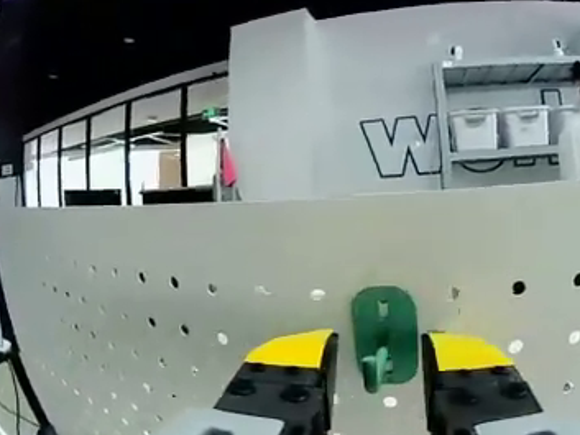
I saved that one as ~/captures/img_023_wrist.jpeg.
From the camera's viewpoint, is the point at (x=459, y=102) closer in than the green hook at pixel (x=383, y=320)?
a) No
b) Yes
a
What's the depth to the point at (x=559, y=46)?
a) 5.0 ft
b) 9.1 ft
a
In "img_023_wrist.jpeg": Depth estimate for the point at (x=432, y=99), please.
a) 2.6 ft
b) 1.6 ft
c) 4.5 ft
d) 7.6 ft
d
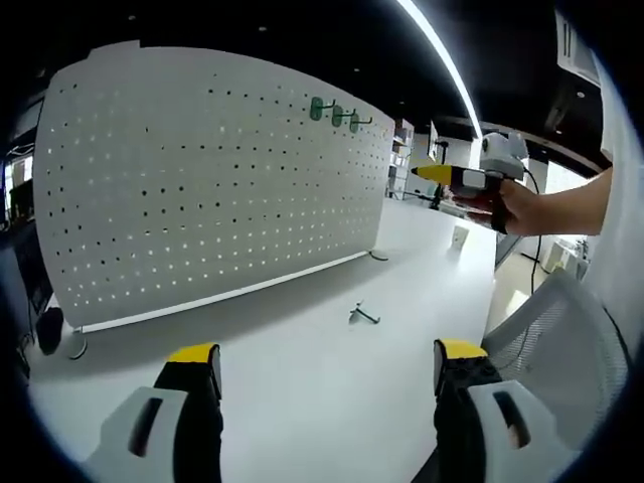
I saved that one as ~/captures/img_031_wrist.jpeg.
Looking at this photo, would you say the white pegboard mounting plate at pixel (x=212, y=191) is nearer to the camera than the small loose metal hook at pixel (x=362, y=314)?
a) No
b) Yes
b
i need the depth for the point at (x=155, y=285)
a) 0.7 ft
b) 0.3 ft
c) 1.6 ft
a
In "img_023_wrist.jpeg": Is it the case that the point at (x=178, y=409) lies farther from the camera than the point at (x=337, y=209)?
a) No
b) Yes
b
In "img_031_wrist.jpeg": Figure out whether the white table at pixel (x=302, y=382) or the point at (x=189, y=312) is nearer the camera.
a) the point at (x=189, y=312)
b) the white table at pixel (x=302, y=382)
b
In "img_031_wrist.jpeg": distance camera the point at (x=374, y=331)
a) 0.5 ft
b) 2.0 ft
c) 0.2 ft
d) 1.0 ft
d
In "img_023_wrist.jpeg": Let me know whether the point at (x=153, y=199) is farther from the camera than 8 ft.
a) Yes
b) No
a
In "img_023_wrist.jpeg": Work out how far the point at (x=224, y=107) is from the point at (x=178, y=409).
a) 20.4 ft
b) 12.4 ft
b
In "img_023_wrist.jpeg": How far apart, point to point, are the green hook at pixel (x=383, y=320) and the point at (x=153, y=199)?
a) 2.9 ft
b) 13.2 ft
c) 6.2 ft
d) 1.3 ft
b
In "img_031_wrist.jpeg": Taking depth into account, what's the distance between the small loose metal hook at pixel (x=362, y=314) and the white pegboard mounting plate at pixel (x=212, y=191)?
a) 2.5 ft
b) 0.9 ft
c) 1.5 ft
b
